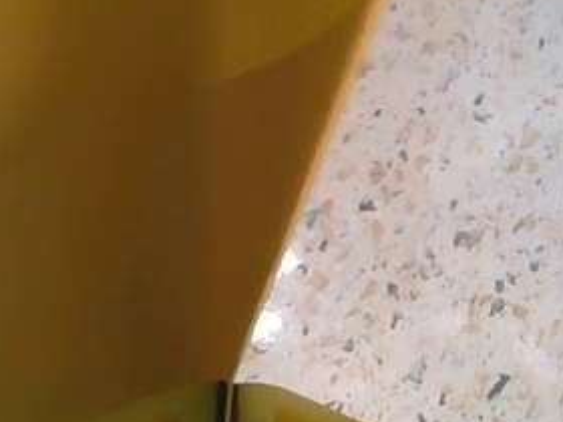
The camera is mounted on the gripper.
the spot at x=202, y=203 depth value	10.1 centimeters
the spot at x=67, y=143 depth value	8.9 centimeters
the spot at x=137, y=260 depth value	9.7 centimeters
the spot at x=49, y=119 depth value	8.7 centimeters
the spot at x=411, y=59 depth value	11.6 centimeters
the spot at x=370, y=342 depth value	12.2 centimeters
